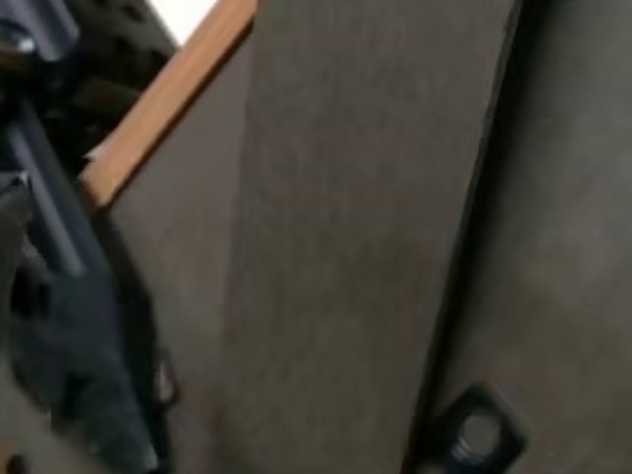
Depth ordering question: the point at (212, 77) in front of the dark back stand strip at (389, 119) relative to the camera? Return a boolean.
False
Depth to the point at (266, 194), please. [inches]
Around 5.4 in.
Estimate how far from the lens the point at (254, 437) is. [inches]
Around 5.5 in.
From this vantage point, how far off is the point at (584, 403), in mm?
Around 118 mm.
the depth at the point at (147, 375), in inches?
Around 6.0 in.
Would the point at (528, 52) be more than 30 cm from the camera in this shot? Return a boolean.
False
